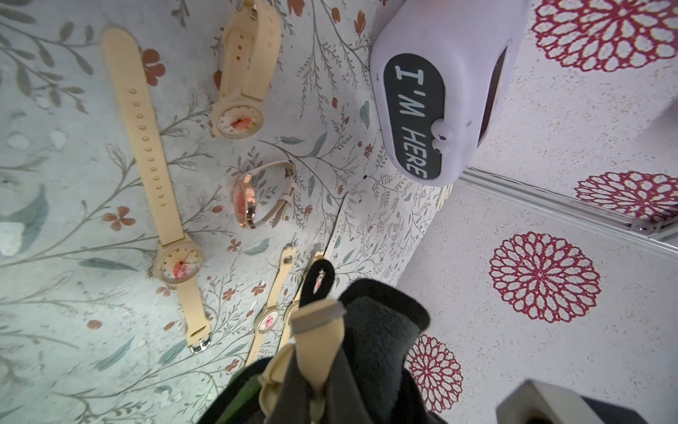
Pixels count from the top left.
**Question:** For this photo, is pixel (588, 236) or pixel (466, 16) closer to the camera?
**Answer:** pixel (466, 16)

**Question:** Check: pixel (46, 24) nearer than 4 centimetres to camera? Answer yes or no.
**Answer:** no

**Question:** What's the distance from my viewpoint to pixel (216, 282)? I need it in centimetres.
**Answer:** 20.4

